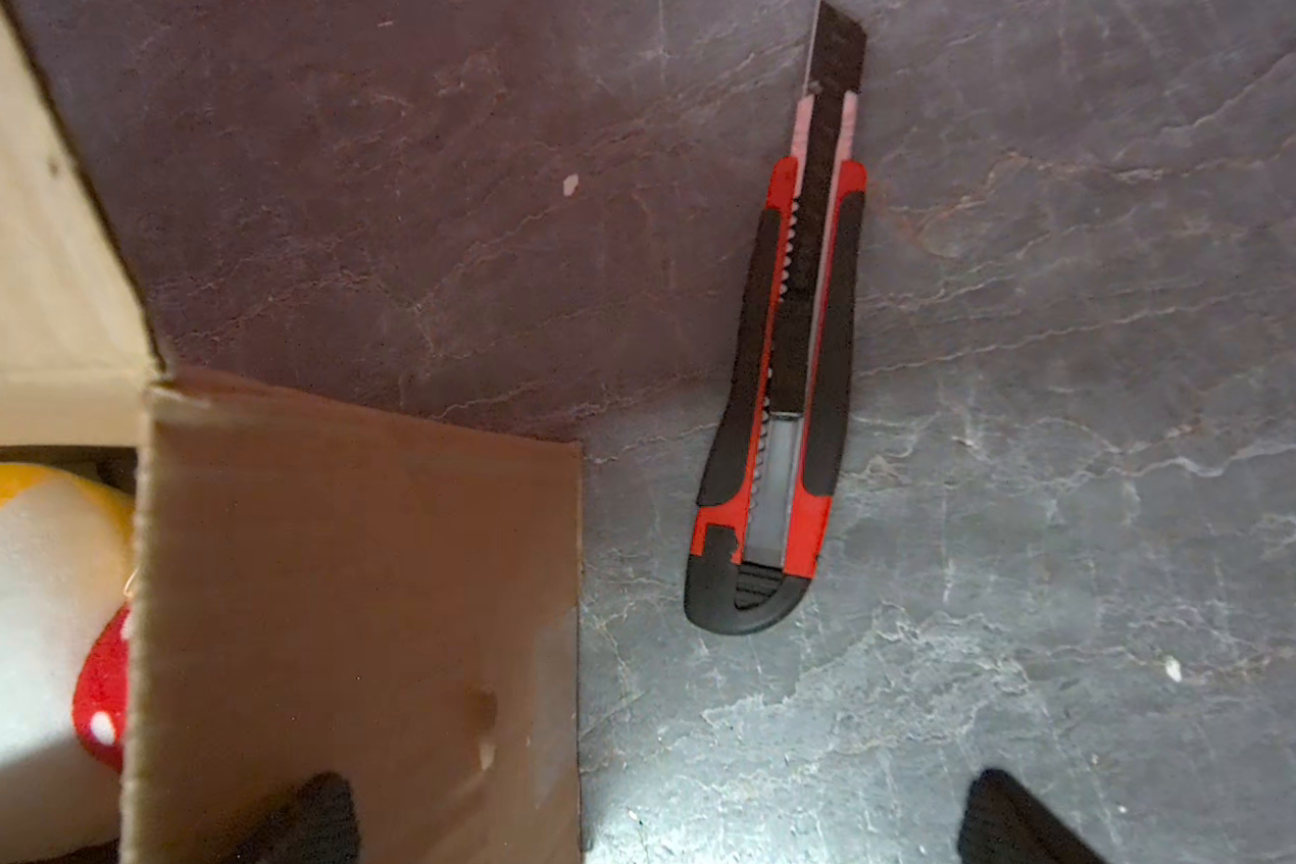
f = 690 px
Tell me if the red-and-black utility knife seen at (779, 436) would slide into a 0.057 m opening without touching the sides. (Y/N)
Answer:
Y
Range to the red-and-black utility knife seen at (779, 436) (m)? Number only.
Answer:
0.209
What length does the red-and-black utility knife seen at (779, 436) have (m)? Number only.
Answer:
0.177
